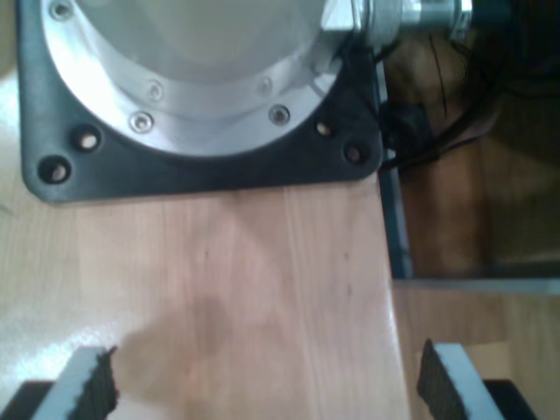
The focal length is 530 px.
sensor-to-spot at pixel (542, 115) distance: 1078 mm
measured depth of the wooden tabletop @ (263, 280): 225 mm
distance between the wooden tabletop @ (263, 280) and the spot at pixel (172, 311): 39 mm
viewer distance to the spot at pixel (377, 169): 235 mm
